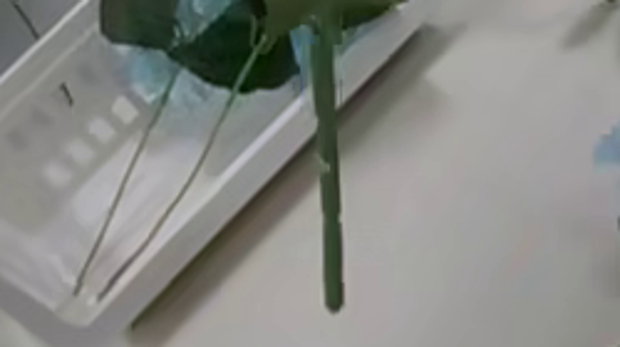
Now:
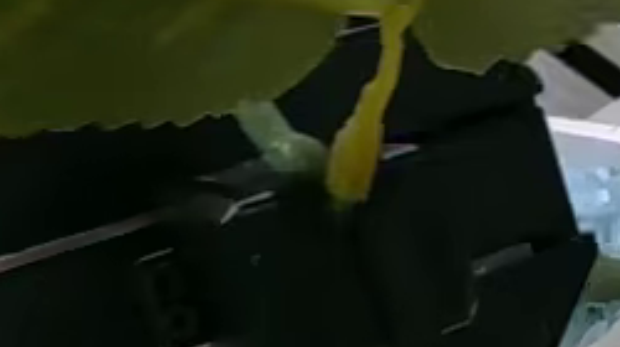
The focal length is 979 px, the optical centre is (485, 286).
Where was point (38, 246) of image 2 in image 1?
out of view
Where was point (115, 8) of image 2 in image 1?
out of view
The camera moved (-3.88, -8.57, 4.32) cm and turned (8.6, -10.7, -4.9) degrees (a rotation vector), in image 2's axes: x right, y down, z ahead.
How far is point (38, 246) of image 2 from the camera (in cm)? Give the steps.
Same point in image 1: out of view, so can't triangulate
Estimated depth ≈ 13.9 cm
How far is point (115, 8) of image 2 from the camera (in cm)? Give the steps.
Same point in image 1: out of view, so can't triangulate
Estimated depth ≈ 6.8 cm
